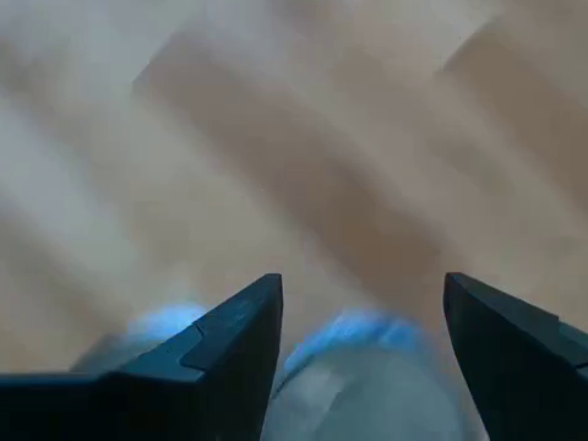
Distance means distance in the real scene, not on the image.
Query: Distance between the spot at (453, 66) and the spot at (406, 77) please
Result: 2.2 cm
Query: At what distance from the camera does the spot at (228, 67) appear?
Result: 18.6 cm
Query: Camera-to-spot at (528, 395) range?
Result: 6.5 cm
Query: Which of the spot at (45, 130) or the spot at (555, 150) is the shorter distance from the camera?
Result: The spot at (555, 150)
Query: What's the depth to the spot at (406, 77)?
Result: 17.7 cm
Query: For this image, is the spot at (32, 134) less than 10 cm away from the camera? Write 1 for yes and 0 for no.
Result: 0
